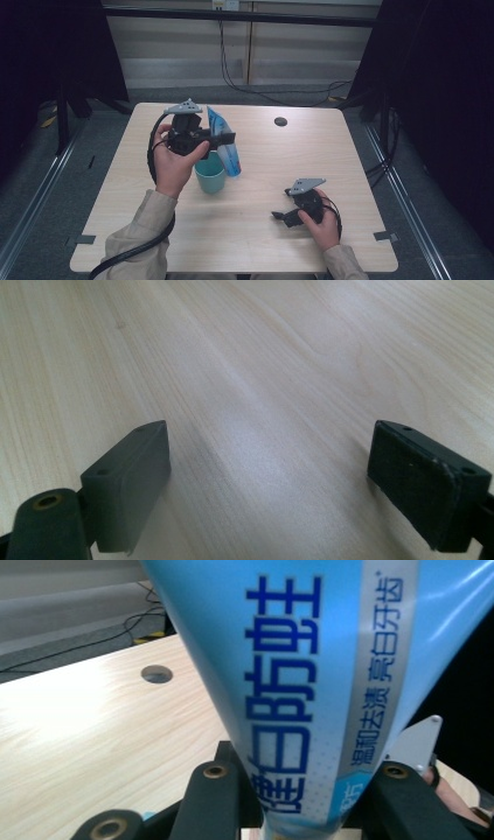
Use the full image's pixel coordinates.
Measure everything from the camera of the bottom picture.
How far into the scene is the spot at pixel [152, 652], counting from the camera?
Roughly 0.522m from the viewpoint.
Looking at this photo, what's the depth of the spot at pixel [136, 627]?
Roughly 1.761m from the viewpoint.
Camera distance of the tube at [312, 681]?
0.049m from the camera.
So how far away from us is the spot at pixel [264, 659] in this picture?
About 0.048m from the camera.
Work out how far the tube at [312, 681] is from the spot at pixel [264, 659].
About 0.009m.
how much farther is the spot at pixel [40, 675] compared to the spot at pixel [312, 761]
0.364m more distance.
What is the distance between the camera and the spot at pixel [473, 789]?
Approximately 0.447m.
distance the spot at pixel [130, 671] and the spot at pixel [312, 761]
Somewhere around 0.463m.
